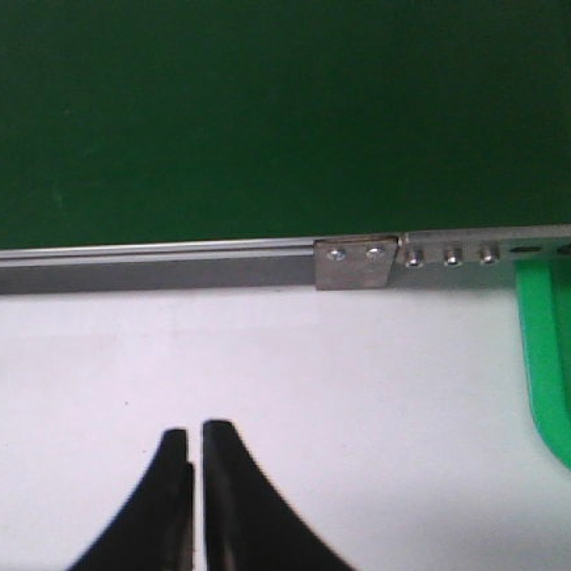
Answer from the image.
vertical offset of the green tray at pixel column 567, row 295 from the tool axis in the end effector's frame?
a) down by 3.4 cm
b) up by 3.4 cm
a
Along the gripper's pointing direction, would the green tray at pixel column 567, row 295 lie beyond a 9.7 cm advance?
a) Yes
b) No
a
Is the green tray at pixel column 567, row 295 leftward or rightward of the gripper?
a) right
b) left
a
